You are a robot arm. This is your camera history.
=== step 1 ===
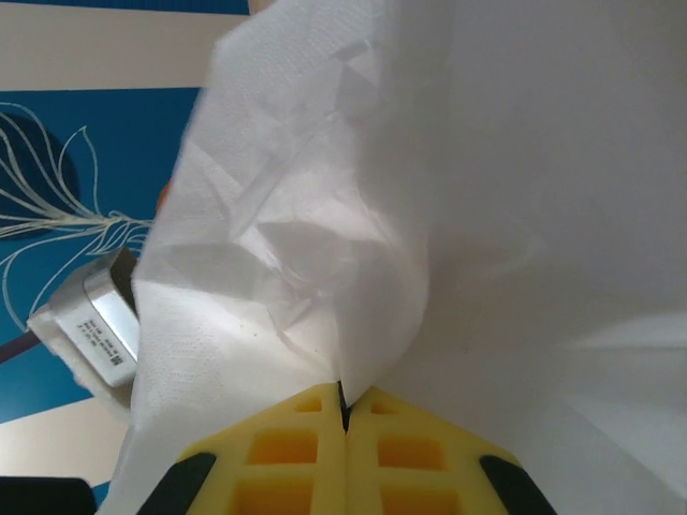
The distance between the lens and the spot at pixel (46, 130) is 0.54m.
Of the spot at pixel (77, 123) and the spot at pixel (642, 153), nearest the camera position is the spot at pixel (642, 153).
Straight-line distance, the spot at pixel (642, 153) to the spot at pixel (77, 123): 0.62m.
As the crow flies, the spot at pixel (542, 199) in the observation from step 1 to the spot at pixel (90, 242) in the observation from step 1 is 0.56m.
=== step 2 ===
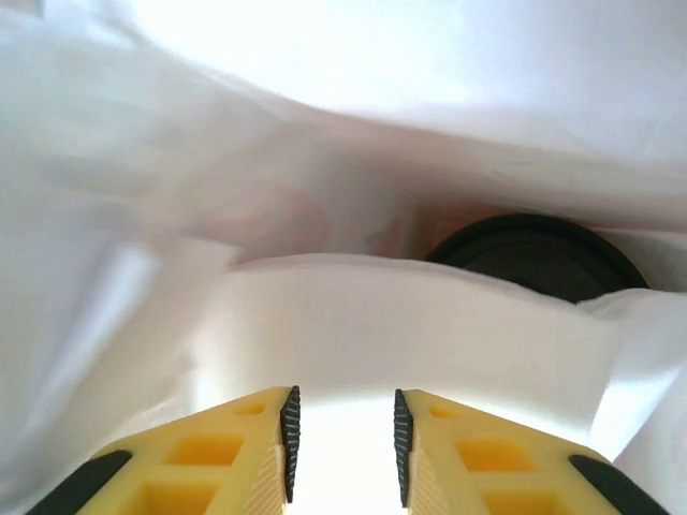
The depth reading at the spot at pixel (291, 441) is 0.09m.
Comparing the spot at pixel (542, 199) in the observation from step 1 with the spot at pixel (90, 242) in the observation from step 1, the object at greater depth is the spot at pixel (90, 242) in the observation from step 1.
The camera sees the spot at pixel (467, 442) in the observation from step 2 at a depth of 0.07m.
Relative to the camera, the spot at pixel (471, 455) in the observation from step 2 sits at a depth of 0.07m.
